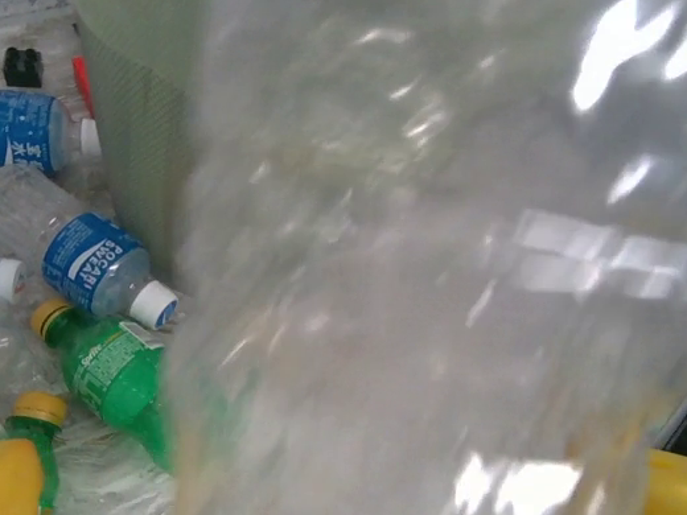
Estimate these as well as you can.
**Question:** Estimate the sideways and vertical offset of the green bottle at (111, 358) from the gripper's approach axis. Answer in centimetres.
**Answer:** 11.2 cm left, then 11.4 cm down

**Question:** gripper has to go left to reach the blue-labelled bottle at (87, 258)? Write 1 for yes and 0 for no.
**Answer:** 1

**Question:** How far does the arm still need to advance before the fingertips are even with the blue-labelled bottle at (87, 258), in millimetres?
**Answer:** 252 mm

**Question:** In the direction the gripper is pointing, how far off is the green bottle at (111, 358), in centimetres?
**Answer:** 19.6 cm

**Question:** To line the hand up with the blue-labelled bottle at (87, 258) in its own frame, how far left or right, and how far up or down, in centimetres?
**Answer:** 14.0 cm left, then 7.1 cm down

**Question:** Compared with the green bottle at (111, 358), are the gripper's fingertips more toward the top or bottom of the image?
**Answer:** bottom

